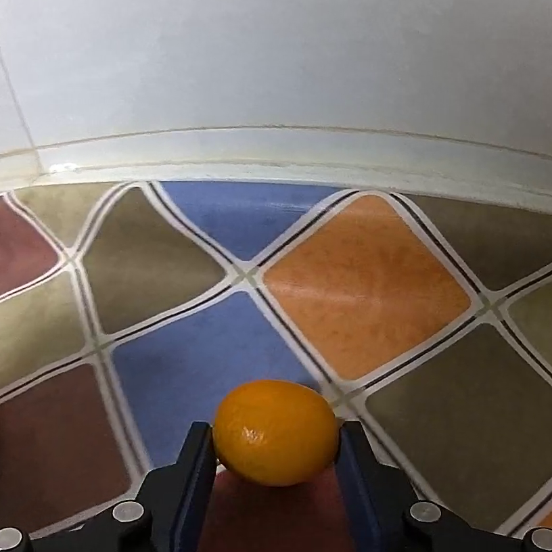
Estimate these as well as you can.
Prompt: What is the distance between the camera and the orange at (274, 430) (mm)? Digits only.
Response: 107

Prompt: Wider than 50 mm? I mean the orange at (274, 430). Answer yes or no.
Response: No

